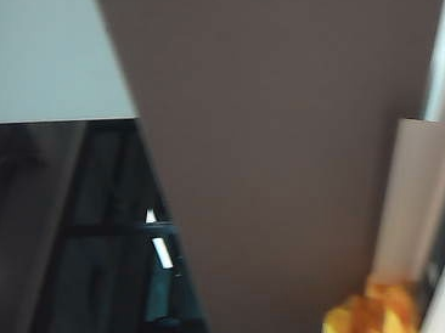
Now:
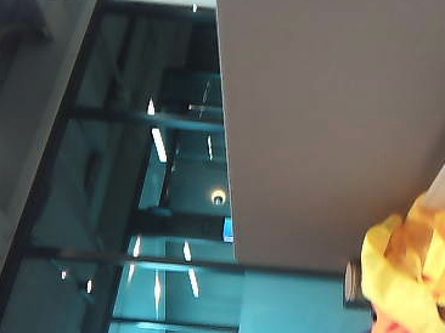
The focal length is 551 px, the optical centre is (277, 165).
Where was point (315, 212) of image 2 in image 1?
[280, 302]
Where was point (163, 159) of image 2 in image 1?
[168, 266]
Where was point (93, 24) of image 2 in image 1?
[85, 144]
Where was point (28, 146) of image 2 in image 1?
[28, 271]
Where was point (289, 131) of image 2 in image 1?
[234, 229]
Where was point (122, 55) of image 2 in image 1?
[117, 170]
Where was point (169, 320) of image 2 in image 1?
out of view
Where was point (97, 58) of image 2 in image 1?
[93, 176]
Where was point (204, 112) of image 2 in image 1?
hidden
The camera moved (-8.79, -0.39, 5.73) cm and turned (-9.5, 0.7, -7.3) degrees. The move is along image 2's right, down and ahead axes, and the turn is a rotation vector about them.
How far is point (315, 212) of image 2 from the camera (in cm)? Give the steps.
Same point in image 1: (280, 302)
Lens distortion: small
With the camera's turn undone = (280, 302) rotated by (9.5, -0.7, 7.3) degrees = (262, 207)
Parallax in x = 262 − 315 = -53 px
Pixels from centre = 262 − 277 = -15 px
Depth = (focal length × move right − pixels from centre × move ahead) ÷ parallax = (551 × (-8.79) − (-15) × 5.73) ÷ (-53) = (-4843.29 − (-85.95)) ÷ (-53) = -4757.34 ÷ (-53) = 89.8 cm
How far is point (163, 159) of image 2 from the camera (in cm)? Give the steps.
Same point in image 1: (168, 266)
Lens distortion: small
With the camera's turn undone = (168, 266) rotated by (9.5, -0.7, 7.3) degrees = (157, 159)
Parallax in x = 157 − 163 = -6 px, too small to triangulate
Depth ≈ 535.3 cm
